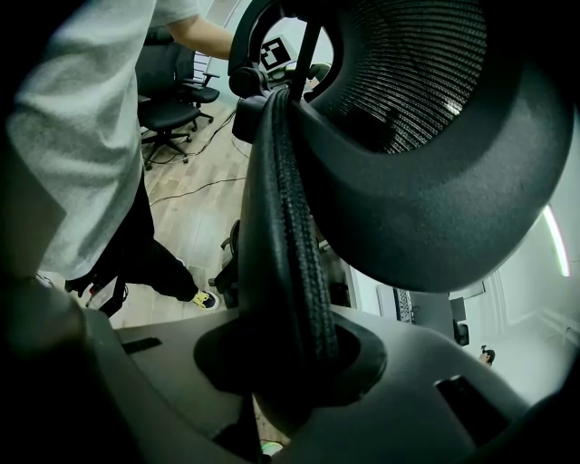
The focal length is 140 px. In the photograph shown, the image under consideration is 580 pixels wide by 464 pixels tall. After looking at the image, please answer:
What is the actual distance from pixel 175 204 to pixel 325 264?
1.572 m

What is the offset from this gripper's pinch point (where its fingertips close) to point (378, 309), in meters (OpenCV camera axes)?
(0.366, 0.267, 0.358)

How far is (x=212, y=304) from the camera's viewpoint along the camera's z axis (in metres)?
0.715

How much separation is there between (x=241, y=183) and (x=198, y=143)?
754 millimetres

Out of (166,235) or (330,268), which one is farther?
(330,268)

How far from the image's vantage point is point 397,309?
0.493 m

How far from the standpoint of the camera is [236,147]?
1527 millimetres

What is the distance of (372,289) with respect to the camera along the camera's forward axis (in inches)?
19.41

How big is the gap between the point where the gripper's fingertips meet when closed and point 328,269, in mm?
1505

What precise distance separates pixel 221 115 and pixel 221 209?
1849 millimetres

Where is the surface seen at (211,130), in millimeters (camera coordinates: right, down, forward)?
(-1061, -1360, 1422)

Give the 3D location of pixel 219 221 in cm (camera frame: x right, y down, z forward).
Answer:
(-58.8, -8.6, 105.0)

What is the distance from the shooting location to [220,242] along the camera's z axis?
0.989m

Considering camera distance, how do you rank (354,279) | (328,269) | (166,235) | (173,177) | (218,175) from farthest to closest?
(328,269) > (218,175) > (173,177) > (166,235) > (354,279)

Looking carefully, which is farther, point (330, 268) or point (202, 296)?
point (330, 268)

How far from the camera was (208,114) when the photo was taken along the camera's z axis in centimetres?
152.7

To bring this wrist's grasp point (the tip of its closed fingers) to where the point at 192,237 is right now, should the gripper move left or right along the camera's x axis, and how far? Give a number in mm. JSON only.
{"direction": "left", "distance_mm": 720}

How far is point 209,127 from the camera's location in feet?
4.677

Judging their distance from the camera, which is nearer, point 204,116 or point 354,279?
point 354,279

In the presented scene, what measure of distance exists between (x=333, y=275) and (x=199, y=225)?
142.0 cm

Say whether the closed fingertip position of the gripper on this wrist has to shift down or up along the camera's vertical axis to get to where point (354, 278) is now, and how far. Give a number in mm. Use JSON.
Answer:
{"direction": "down", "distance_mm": 128}

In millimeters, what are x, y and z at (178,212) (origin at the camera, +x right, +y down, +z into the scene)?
(-878, -151, 880)

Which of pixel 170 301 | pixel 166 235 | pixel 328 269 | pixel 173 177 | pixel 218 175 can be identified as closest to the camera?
pixel 170 301

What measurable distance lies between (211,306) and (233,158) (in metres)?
1.513

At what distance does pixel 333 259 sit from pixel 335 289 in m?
0.365

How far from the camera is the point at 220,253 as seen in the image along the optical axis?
956 millimetres

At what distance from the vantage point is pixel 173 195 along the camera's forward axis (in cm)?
90.0
